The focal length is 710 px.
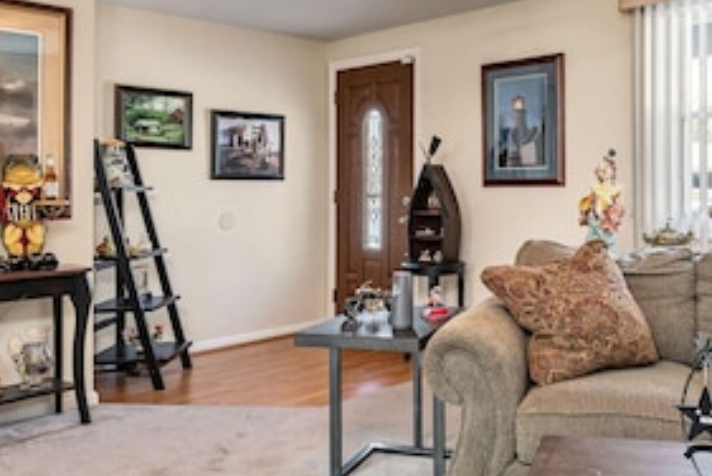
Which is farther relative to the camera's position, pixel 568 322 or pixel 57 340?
pixel 57 340

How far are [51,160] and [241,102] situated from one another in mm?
1772

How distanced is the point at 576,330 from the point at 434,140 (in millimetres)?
2775

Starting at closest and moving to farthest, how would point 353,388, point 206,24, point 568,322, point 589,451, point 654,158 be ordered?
1. point 589,451
2. point 568,322
3. point 654,158
4. point 353,388
5. point 206,24

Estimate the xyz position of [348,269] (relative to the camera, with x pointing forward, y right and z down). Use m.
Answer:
(5.97, -0.01, 0.24)

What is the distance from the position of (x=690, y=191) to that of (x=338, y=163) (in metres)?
3.12

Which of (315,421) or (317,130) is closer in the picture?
(315,421)

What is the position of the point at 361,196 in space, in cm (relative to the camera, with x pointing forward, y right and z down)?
(580, 9, -35)

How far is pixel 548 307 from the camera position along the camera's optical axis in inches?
96.6

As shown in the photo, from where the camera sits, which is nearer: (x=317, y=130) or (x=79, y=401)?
(x=79, y=401)

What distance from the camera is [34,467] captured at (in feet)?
11.1

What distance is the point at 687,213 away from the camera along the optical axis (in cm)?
357

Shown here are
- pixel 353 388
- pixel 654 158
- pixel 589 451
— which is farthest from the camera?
pixel 353 388

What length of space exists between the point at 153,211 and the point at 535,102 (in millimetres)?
2766

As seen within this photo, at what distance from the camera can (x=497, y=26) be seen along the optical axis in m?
4.59

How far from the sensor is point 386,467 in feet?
10.1

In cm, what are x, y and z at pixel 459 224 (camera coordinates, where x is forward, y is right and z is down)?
(484, 74, -10)

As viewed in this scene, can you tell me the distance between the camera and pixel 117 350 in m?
4.90

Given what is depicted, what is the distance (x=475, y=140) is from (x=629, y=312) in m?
2.52

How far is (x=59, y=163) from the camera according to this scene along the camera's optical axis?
4176 mm

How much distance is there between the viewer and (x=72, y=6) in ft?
13.6

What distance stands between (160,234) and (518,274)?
11.1 feet

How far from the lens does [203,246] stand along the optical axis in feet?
18.1
